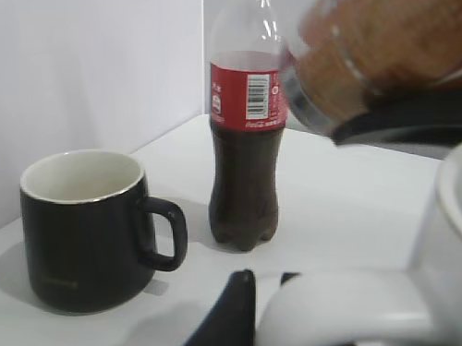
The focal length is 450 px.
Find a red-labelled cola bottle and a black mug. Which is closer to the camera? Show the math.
Red-labelled cola bottle: at (245, 143), depth: about 35.1 cm
Black mug: at (85, 231), depth: about 29.5 cm
Comparison: 29.5 < 35.1
Answer: black mug
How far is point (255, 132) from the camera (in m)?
0.346
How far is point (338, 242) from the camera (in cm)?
41.5
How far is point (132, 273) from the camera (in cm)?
32.6
